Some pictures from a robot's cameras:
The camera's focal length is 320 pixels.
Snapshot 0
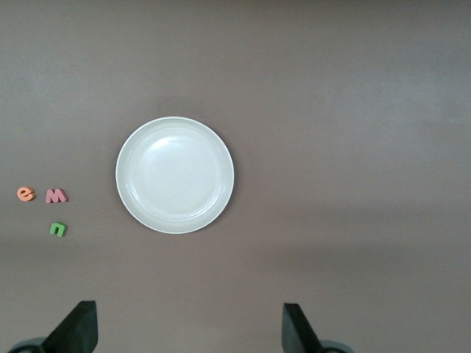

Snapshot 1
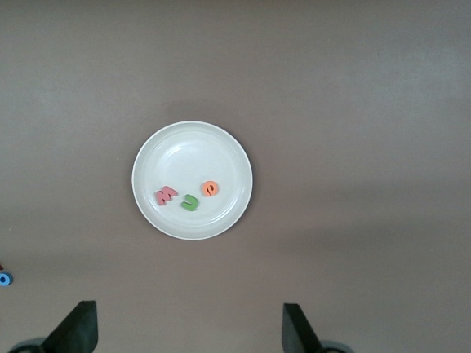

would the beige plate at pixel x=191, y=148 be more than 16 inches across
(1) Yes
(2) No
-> (2)
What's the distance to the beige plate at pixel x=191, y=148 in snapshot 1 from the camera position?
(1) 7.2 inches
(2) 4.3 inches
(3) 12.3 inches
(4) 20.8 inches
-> (4)
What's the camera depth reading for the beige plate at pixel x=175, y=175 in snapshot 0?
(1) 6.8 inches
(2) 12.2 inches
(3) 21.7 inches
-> (3)
